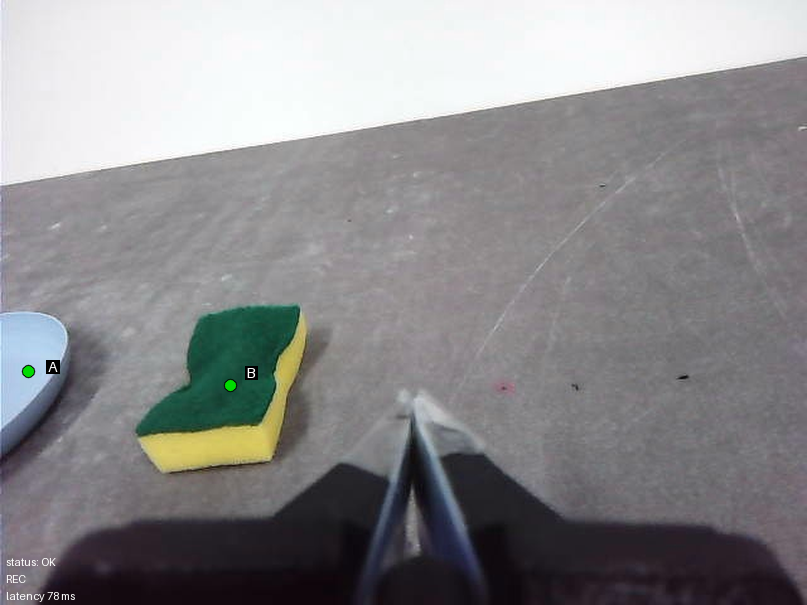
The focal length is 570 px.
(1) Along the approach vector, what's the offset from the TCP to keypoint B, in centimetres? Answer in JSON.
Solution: {"estimate_cm": 14.8}
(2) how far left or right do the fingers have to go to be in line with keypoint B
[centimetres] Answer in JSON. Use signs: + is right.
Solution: {"right_cm": -9.6}
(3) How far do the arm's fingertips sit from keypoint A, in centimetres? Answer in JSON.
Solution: {"estimate_cm": 36.6}
